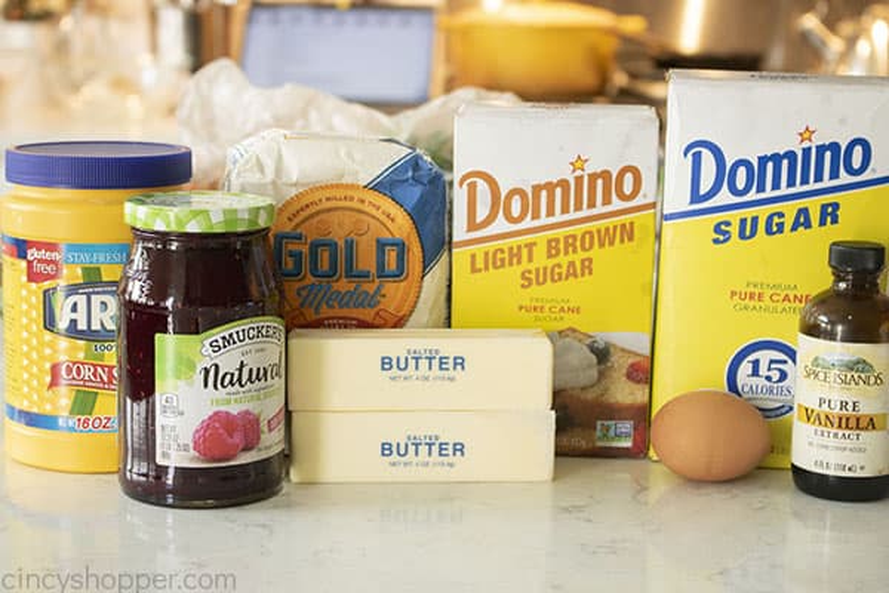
Relative to the camera, the stick of butter at [418, 368] sits at a depth of 93.9 centimeters.
The smucker's jam jar at [202, 352] and the gold medal flour bag at [350, 229] sit about 12.2 centimeters from each other.
The surface at [505, 187] lies at roughly 97.3 centimeters from the camera.
The distance between the lens and the brown egg is 94.2 centimeters.
